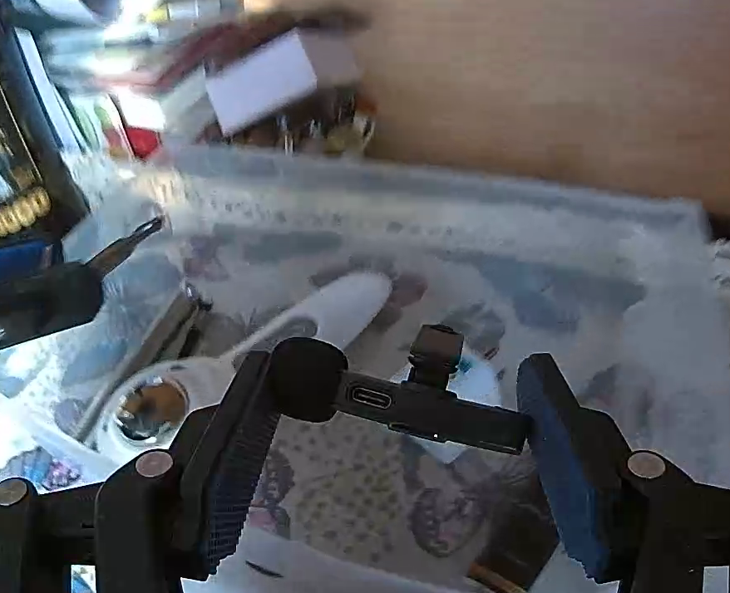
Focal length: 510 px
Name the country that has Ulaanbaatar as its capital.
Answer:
Ulaanbaatar is the capital of Mongolia.
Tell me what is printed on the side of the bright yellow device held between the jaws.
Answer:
The device held between the jaws is black, not bright yellow.
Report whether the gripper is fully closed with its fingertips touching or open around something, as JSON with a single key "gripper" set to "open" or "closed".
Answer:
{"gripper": "open"}
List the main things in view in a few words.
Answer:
Gripper, small black device, translucent plastic tray, white long-handled item, screwdriver-like tool, white box
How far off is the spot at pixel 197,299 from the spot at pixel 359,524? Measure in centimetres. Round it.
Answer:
14
